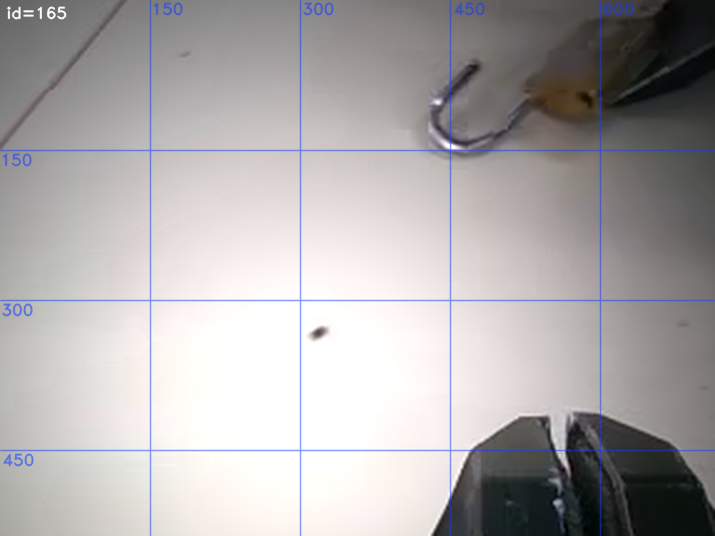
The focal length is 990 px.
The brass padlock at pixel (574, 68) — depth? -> ~21.7 centimeters
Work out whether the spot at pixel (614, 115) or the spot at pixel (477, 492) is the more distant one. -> The spot at pixel (614, 115)
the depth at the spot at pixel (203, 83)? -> ~23.8 centimeters
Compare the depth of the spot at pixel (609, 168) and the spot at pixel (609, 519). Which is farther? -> The spot at pixel (609, 168)
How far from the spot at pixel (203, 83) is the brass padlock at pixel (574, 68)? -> ~8.5 centimeters
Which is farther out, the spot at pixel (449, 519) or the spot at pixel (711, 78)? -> The spot at pixel (711, 78)
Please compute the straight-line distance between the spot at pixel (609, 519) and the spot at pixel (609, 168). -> ~14.0 centimeters
